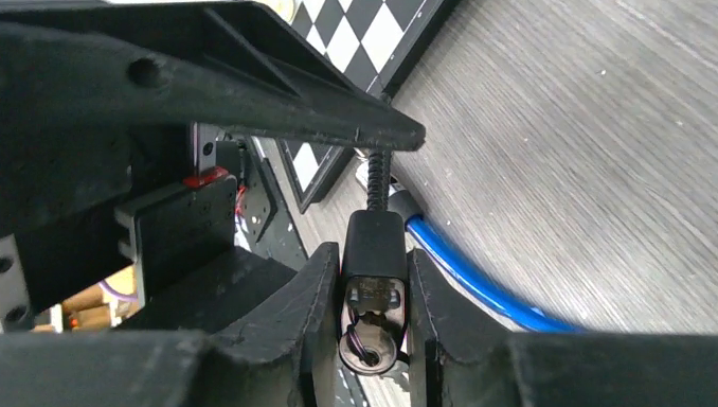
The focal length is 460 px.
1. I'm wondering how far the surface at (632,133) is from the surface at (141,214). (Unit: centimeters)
The distance is about 21.3cm.
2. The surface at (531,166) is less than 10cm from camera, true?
no
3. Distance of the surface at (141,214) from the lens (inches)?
Roughly 6.7in from the viewpoint.
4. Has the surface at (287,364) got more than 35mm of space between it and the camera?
yes
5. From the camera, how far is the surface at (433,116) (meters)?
Approximately 0.314m.
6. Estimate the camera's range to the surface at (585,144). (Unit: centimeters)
The surface at (585,144) sits about 22.5cm away.
